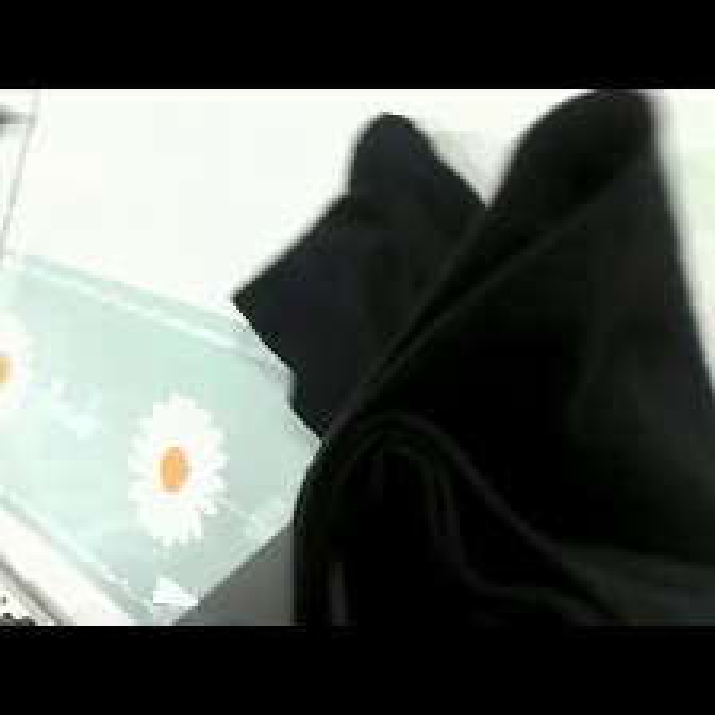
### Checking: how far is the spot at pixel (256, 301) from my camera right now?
55.4 centimeters.

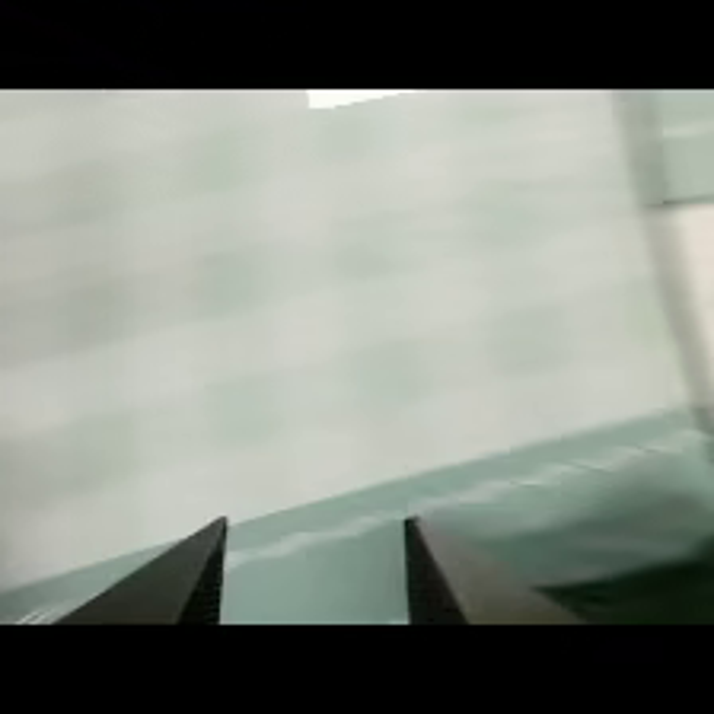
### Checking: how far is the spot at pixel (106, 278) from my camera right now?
44.6 centimeters.

